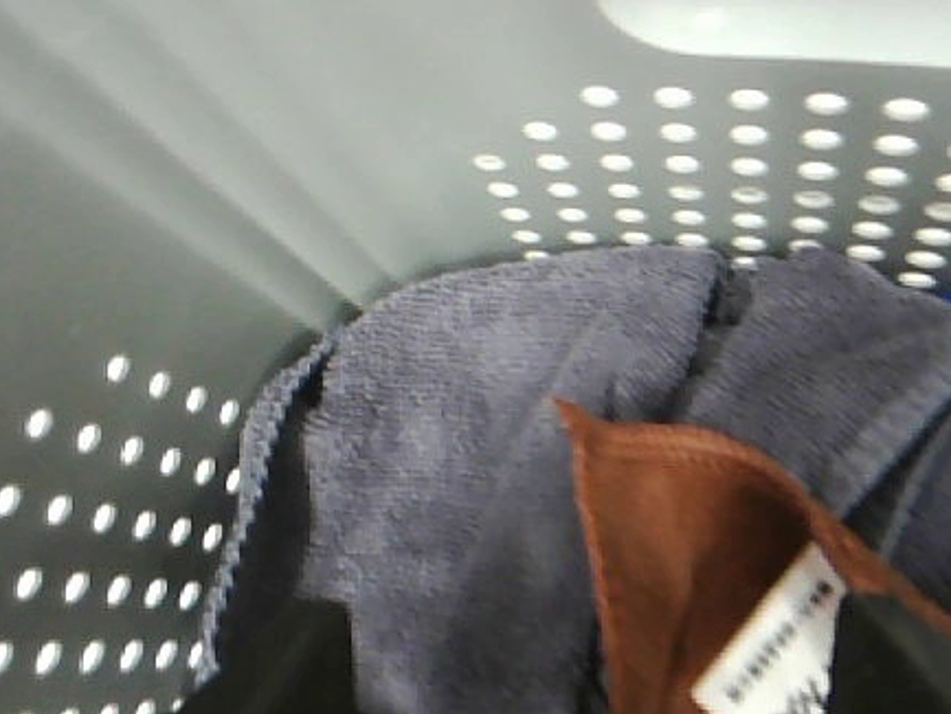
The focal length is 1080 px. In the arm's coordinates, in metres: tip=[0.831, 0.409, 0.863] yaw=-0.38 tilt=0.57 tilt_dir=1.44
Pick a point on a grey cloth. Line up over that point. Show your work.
Grey cloth: pixel (462, 464)
Where the gripper would land: (609, 664)
Offset right in the picture ≈ -0.029 m
Offset up in the picture ≈ 0.030 m
Picture right, in the arm's axes = (cos(yaw), sin(yaw)) = (cos(-0.38), sin(-0.38)) = (0.929, -0.371)
Picture up, in the arm's axes = (-sin(yaw), cos(yaw)) = (0.371, 0.929)
Move = offset right * picture right + offset up * picture up = -0.029 * (0.929, -0.371) + 0.030 * (0.371, 0.929) = (-0.016, 0.039) m
New position = tip + move = (0.831, 0.409) + (-0.016, 0.039) = (0.815, 0.448) m
Length of the move = sqrt((-0.016)^2 + 0.039^2) = 0.042 m
Lined up before moving (within 0.02 m)? 0.042 >= 0.02, so no
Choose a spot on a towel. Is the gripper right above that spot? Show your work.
Towel: pixel (657, 574)
Where the gripper would land: (609, 664)
Offset right in the picture ≈ 0.006 m
Offset up in the picture ≈ 0.012 m
Picture right, in the arm's axes = (cos(yaw), sin(yaw)) = (cos(-0.38), sin(-0.38)) = (0.929, -0.371)
Picture up, in the arm's axes = (-sin(yaw), cos(yaw)) = (0.371, 0.929)
Move = offset right * picture right + offset up * picture up = 0.006 * (0.929, -0.371) + 0.012 * (0.371, 0.929) = (0.010, 0.009) m
New position = tip + move = (0.831, 0.409) + (0.010, 0.009) = (0.841, 0.418) m
Length of the move = sqrt(0.010^2 + 0.009^2) = 0.013 m
Lined up (within 0.02 m)? 0.013 < 0.02, so yes
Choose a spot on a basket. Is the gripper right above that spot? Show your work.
Basket: pixel (220, 132)
Where the gripper would land: (609, 664)
Offset right in the picture ≈ -0.051 m
Offset up in the picture ≈ 0.069 m
Picture right, in the arm's axes = (cos(yaw), sin(yaw)) = (cos(-0.38), sin(-0.38)) = (0.929, -0.371)
Picture up, in the arm's axes = (-sin(yaw), cos(yaw)) = (0.371, 0.929)
Move = offset right * picture right + offset up * picture up = -0.051 * (0.929, -0.371) + 0.069 * (0.371, 0.929) = (-0.022, 0.083) m
New position = tip + move = (0.831, 0.409) + (-0.022, 0.083) = (0.809, 0.492) m
Length of the move = sqrt((-0.022)^2 + 0.083^2) = 0.086 m
Lined up (within 0.02 m)? 0.086 >= 0.02, so no
